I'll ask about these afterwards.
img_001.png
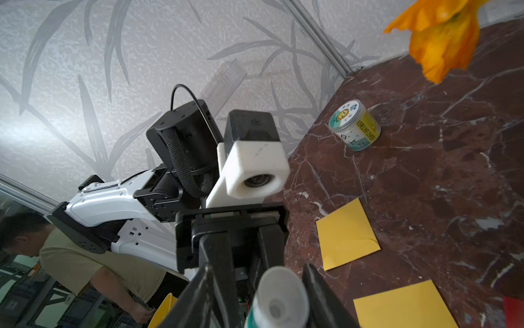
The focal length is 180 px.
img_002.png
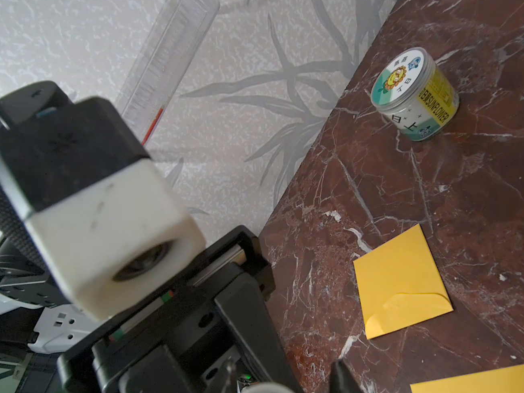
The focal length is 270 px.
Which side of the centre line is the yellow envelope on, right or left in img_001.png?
right
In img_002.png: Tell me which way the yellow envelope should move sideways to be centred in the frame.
left
